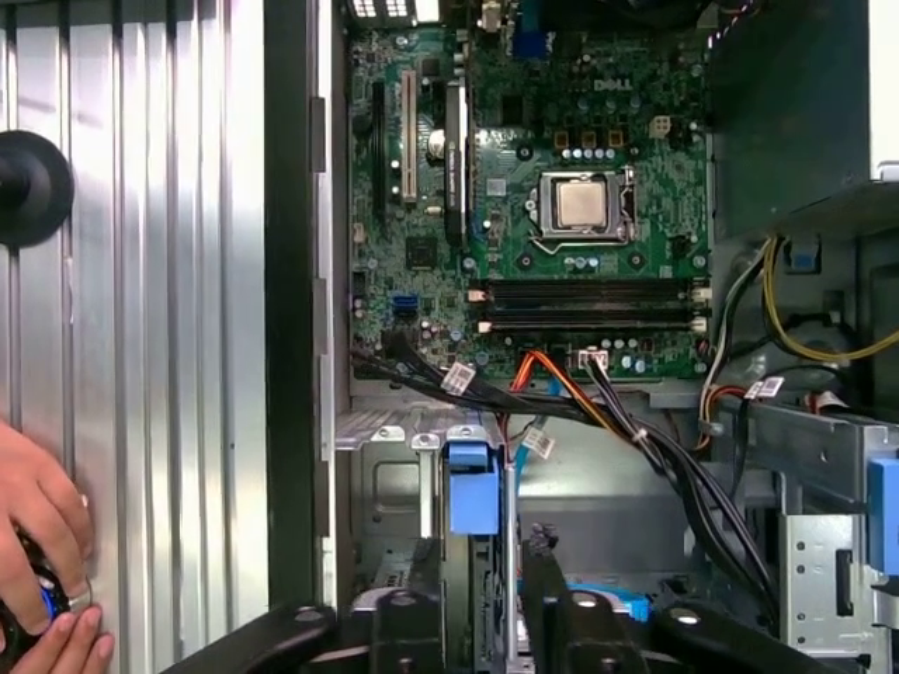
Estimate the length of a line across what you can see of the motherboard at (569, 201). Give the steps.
True span ≈ 24.5 cm
Endpoints: (351, 201), (708, 201)
Span in pixels = 708 − 351 = 357 px
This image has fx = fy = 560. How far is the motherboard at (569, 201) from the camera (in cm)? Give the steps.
Depth = focal length × true span / span in pixels = 560 × 24.5 / 357 = 38.4 cm
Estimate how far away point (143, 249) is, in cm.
40.1
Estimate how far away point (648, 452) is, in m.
0.320
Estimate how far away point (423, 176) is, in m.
0.380
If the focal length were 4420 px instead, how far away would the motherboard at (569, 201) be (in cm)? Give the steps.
Depth = focal length × true span / span in pixels = 4420 × 24.5 / 357 = 303.3 cm
